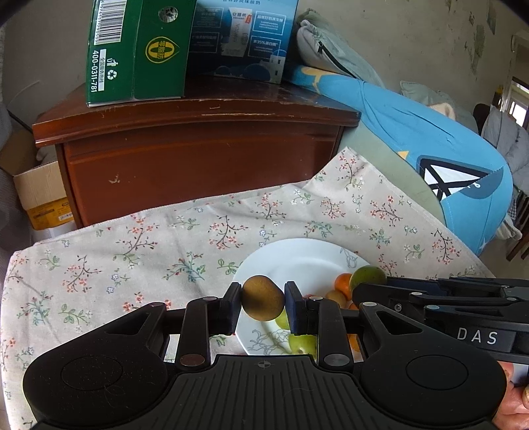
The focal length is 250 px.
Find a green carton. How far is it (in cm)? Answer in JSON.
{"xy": [135, 49], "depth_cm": 17.8}
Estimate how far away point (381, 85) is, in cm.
44.3
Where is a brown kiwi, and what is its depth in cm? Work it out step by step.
Pixel: (262, 298)
Edge pixels: (263, 275), (263, 321)
Span in the image = 321 - 275 = 46 px
Actual span ≈ 2.9 cm
Distance = focal length · actual span / span in the image = 250 · 2.9 / 46 = 15.8 cm
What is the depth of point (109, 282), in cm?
24.1
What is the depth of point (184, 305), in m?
0.242
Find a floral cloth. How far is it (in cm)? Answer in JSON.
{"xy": [149, 251], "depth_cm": 28.8}
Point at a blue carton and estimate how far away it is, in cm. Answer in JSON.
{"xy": [241, 37], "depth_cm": 40.7}
